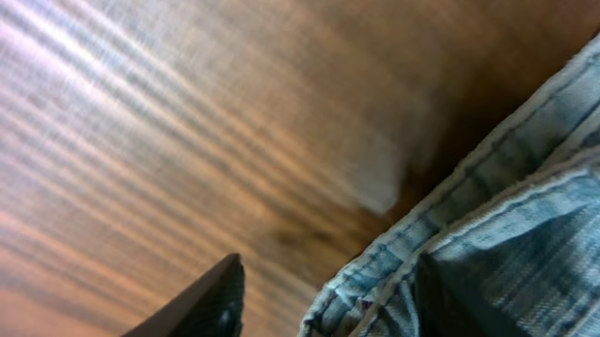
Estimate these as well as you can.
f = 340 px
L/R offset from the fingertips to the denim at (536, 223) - right: 60 mm
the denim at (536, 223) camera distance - 96 mm
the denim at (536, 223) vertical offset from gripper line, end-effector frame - up: 11 mm
